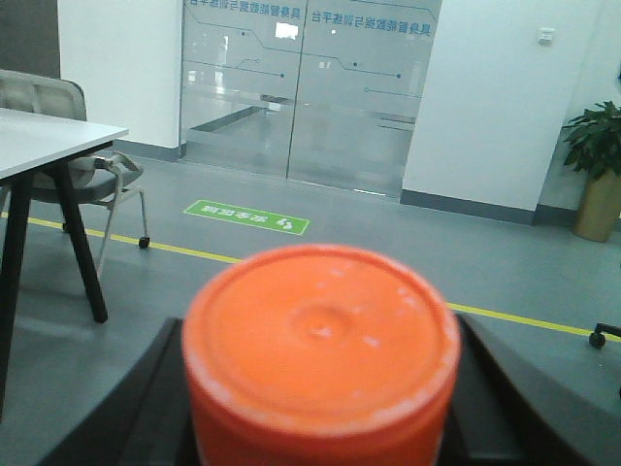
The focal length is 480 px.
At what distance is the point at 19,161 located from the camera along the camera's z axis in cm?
120.5

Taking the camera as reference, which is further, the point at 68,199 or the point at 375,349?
the point at 68,199

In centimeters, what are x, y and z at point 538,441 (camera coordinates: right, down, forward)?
(3.4, 3.3, 7.2)

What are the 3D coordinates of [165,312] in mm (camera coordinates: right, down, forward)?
(-583, 384, 1935)

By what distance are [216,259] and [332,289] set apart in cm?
238.0

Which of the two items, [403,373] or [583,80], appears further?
[583,80]

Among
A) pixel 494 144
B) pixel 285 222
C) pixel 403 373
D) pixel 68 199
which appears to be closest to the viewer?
pixel 403 373

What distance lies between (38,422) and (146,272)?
917mm

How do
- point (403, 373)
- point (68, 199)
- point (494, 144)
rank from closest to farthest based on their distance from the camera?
point (403, 373) → point (68, 199) → point (494, 144)

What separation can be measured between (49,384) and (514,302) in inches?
79.48

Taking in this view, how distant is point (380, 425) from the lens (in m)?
0.07

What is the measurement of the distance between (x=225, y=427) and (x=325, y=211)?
3.24m

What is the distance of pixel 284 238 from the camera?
2775 mm

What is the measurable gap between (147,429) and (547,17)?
362.3 centimetres

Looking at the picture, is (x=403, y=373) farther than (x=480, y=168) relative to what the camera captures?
No

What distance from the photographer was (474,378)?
0.09 meters

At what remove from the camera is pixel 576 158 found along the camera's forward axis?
3.31 meters

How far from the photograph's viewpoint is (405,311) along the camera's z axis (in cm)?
8.5

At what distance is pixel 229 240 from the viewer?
2656 millimetres

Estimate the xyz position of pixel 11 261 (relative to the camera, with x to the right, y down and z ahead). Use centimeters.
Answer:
(-80.4, 12.1, 130.0)

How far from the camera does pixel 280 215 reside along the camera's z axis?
10.231 ft

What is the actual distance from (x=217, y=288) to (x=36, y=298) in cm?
213.5

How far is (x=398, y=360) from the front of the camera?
7.6 cm
